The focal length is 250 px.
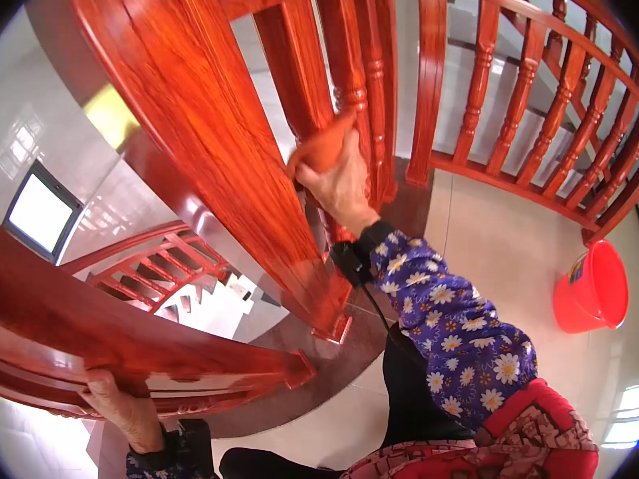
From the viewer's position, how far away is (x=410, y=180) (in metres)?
0.924

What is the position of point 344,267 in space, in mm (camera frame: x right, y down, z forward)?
(33, 37, 325)

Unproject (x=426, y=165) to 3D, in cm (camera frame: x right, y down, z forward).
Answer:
(41.2, -28.6, 86.1)

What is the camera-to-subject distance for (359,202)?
0.317 meters

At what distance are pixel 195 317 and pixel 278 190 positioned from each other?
1947 millimetres

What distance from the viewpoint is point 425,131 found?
71.7 cm

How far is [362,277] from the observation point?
1.050 ft

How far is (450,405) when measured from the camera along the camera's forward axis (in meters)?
0.182

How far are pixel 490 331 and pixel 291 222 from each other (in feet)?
0.800

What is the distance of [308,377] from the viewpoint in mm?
643

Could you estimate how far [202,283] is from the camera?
2070 mm

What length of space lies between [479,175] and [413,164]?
0.267 metres

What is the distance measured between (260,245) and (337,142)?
167 mm

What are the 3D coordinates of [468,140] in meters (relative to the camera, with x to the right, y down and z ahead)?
(0.510, -0.339, 0.680)

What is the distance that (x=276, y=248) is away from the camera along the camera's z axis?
8.28 inches

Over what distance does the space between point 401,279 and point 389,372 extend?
0.301 meters

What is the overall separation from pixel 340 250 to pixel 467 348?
0.202 m

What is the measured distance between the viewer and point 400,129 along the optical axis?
3.344ft

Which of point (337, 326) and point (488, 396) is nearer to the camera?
point (488, 396)
